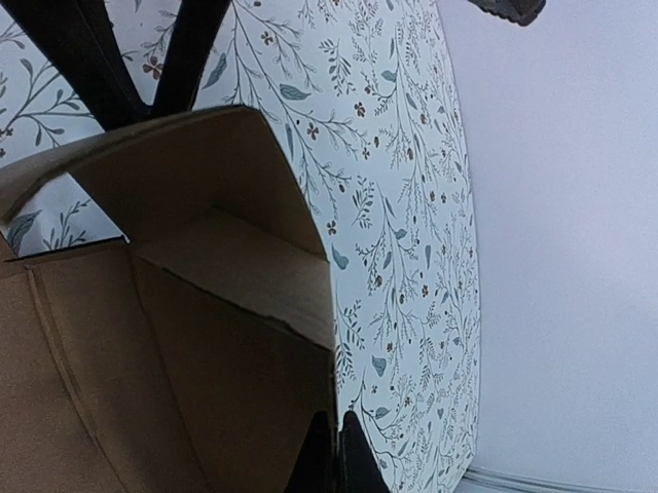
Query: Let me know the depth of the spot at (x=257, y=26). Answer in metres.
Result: About 0.234 m.
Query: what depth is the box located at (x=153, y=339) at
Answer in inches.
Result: About 6.6 in.
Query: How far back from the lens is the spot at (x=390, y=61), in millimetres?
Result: About 386 mm.
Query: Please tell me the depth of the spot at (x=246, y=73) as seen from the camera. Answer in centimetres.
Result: About 22.9 cm.
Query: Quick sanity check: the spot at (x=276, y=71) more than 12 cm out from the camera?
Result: Yep.
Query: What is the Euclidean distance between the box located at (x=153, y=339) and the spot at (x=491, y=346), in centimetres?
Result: About 63.1 cm.
